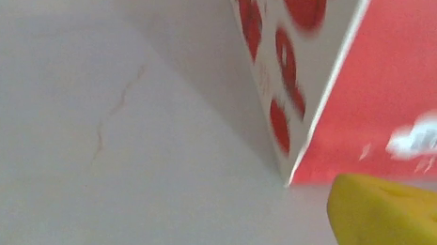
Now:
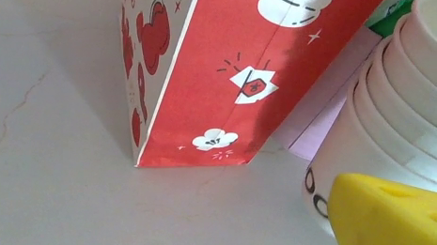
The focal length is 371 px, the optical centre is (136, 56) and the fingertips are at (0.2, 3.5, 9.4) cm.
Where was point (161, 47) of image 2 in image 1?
out of view
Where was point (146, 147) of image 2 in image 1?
[305, 154]
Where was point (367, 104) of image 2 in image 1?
out of view
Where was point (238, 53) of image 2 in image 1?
out of view
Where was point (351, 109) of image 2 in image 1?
out of view
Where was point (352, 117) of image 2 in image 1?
out of view
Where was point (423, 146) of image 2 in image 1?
out of view
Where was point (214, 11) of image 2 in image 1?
out of view
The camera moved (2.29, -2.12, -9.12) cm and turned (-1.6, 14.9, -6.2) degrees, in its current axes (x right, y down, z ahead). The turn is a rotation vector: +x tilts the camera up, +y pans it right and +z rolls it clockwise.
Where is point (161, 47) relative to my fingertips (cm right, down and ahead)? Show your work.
In image 1: out of view, so can't triangulate
Estimated depth ≈ 24.8 cm
Right of the camera = (x − centre x) × depth ÷ focal length = (161 − 136) × 24.8 ÷ 371 = 1.7 cm
Down from the camera = (y − centre y) × depth ÷ focal length = (47 − 56) × 24.8 ÷ 371 = -0.6 cm
Offset = (right, down, depth) − fingertips = (1.7, -0.6, 24.8) − (0.2, 3.5, 9.4) = (1.5, -4.1, 15.4) cm
Is that point where the fingertips would close? no
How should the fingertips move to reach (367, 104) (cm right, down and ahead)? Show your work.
In image 1: out of view, so can't triangulate
Estimated depth ≈ 21.0 cm
Right of the camera ≈ 13.3 cm
Down from the camera ≈ 2.7 cm
Offset = (right, down, depth) − fingertips = (13.3, 2.7, 21.0) − (0.2, 3.5, 9.4) = (13.1, -0.8, 11.6) cm
Is that point where the fingertips would close? no
